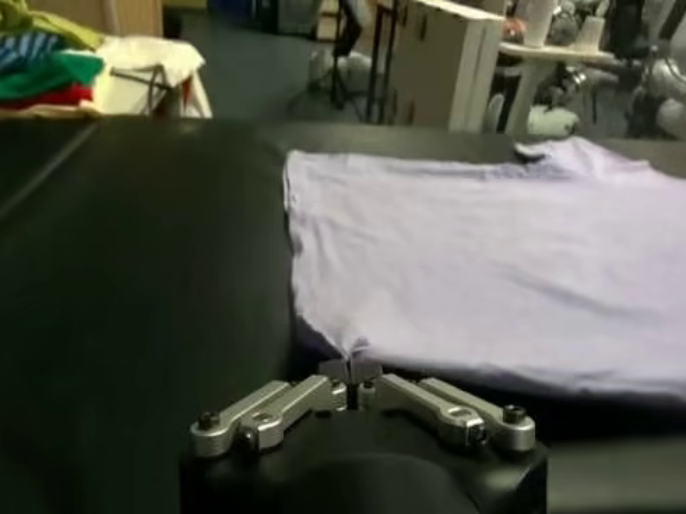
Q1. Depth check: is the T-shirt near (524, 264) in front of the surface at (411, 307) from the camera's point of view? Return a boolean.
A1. false

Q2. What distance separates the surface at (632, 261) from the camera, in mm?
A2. around 439 millimetres

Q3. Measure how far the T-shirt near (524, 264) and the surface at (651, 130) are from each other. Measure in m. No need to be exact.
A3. around 2.19 metres

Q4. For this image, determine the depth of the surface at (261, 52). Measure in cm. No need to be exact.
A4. around 478 centimetres

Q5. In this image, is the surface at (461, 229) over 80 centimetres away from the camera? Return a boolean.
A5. false

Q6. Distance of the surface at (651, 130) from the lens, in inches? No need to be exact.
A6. around 84 inches

